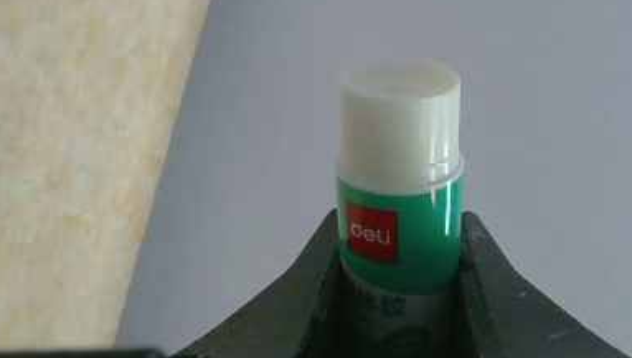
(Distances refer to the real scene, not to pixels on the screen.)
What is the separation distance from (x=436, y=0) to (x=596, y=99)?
0.208m

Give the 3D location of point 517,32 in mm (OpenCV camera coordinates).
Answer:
(224, -163, 763)

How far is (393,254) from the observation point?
0.349 ft

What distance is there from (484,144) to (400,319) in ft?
2.207

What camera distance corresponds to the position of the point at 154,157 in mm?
720

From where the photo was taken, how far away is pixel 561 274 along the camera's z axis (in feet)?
2.418

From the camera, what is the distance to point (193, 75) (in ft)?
2.530

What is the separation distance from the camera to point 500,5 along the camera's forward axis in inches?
30.26

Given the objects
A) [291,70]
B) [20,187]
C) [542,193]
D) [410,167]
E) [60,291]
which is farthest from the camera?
[291,70]

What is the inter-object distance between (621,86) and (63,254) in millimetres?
574

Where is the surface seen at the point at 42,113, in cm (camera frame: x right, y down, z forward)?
(-18.5, -4.6, 51.2)

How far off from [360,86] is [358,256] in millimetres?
27

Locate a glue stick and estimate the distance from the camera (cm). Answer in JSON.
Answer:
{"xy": [400, 236], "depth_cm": 10.5}

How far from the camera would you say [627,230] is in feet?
2.394

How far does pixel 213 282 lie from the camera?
2.589 ft

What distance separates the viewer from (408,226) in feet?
0.341

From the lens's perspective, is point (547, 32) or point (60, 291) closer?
point (60, 291)

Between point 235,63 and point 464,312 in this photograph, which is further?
point 235,63
